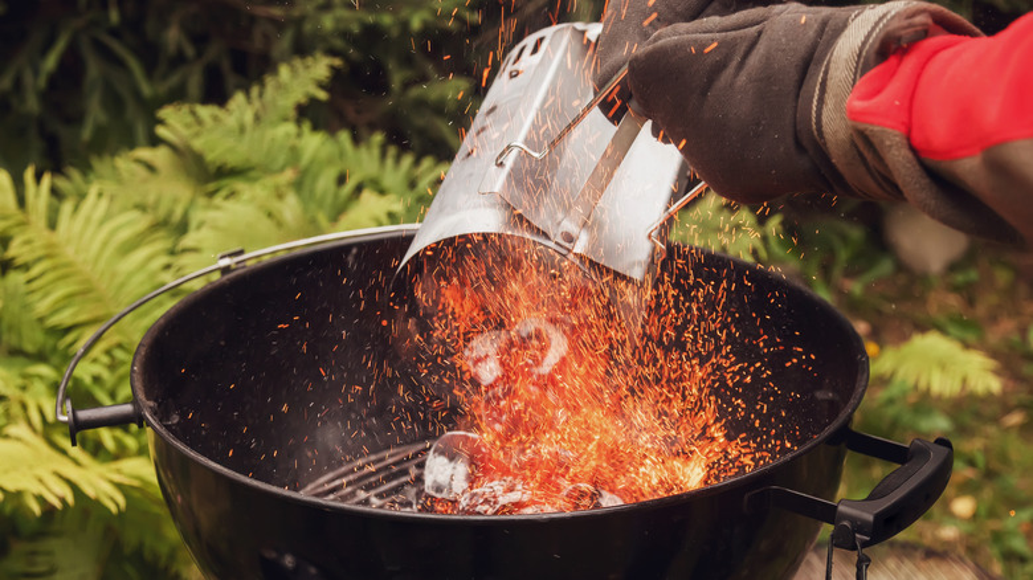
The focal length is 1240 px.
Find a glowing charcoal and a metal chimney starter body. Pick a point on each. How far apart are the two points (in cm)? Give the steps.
Glowing charcoal: at (450, 465), depth ≈ 102.4 cm
Metal chimney starter body: at (570, 171), depth ≈ 85.8 cm
Offset in the image plane ≈ 24.4 cm
Depth offset = 102.4 − 85.8 = 16.6 cm
Total distance = √(offset in the image plane² + depth offset²) = √(24.4² + 16.6²) = 29.5 cm
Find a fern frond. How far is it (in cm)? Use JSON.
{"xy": [250, 119], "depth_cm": 147.0}
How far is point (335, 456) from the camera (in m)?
1.078
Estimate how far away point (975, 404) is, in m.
1.594
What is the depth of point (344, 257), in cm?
105.9
